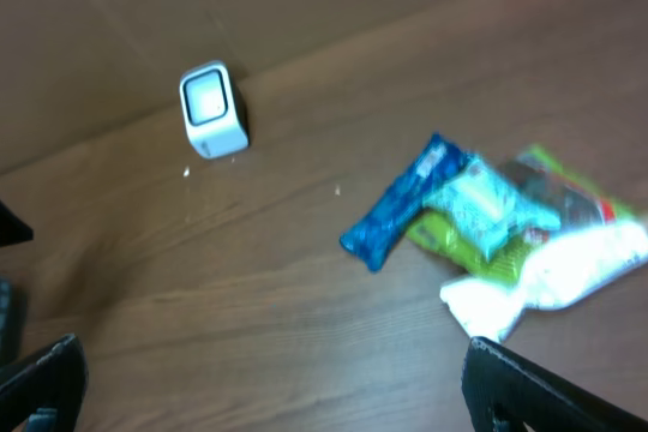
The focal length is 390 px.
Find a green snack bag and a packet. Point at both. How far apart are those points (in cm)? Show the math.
Green snack bag: at (557, 187), depth: about 39.8 cm
Packet: at (367, 240), depth: about 47.5 cm
Offset in the image plane: about 18.7 cm
Depth offset = 47.5 - 39.8 = 7.7 cm
Distance = sqrt(offset in the image plane^2 + depth offset^2) = sqrt(18.7^2 + 7.7^2) = 20.2 cm
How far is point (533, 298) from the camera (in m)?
0.378
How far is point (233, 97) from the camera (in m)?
0.612
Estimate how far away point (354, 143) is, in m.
0.569
